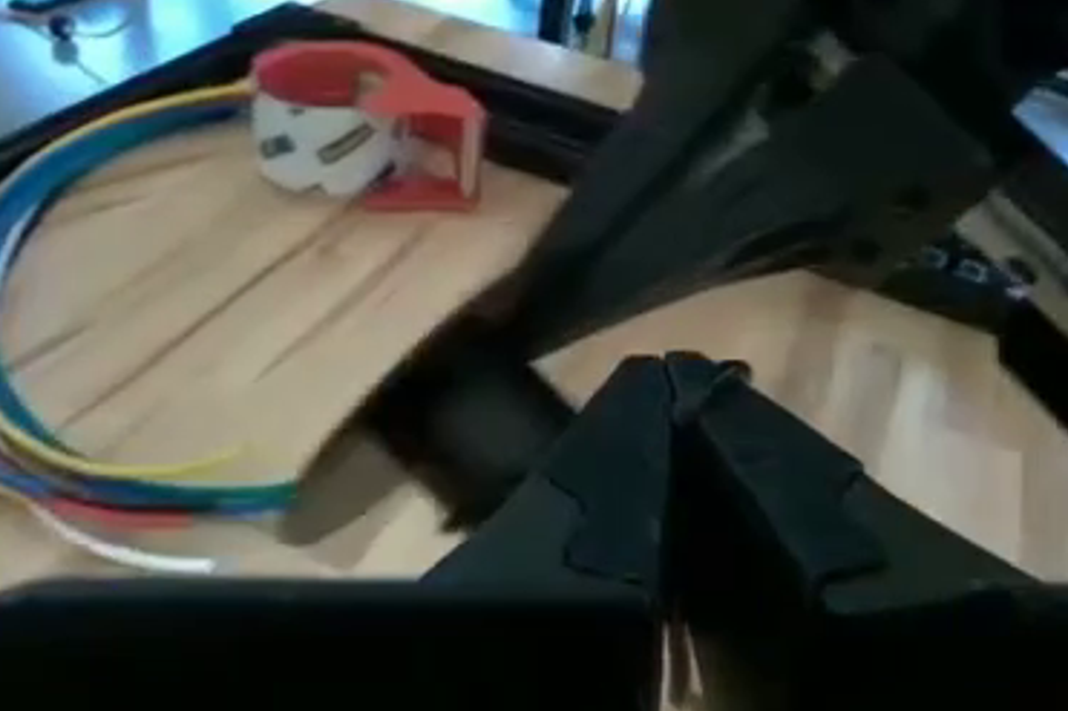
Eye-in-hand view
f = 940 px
The real-world width of the red tape dispenser is close to 124 mm.
